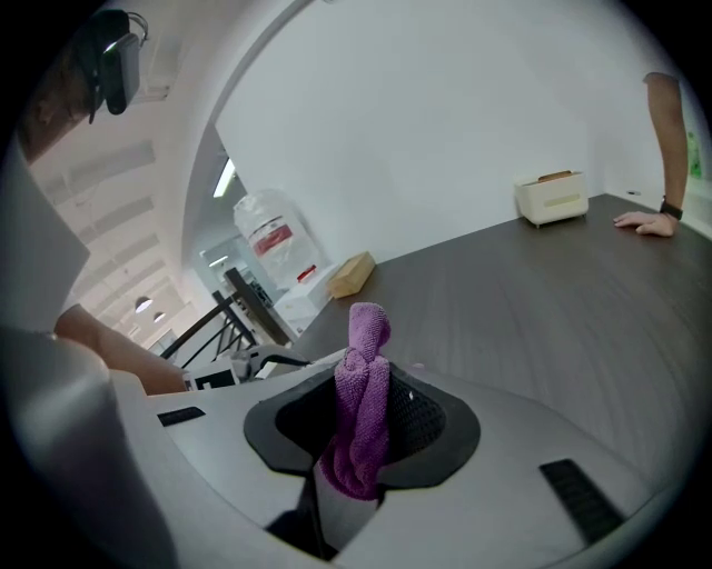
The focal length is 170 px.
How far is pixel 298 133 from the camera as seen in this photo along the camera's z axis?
21.99 inches

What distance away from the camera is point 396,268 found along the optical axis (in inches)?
24.34

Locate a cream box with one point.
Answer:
(554, 196)

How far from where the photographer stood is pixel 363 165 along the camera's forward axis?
557mm

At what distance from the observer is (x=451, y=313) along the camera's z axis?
0.959ft

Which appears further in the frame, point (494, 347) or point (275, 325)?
point (275, 325)

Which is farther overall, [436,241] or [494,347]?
[436,241]

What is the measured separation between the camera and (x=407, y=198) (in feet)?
1.86

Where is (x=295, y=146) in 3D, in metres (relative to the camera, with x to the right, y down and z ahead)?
(-0.301, -0.605, 0.594)

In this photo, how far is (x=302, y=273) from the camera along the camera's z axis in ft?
2.32

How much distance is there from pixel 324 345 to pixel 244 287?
1.86 meters

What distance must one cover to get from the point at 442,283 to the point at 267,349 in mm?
393

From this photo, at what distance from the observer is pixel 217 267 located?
3243 millimetres

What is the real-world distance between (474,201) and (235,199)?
14.061ft

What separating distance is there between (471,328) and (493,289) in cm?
10.6

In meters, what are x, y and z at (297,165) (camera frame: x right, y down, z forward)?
(-0.297, -0.532, 0.642)

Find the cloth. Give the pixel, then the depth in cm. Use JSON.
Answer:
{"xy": [364, 378], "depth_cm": 8.6}

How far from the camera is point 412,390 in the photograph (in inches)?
2.71

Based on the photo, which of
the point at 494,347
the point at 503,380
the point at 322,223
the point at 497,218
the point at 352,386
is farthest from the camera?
the point at 322,223
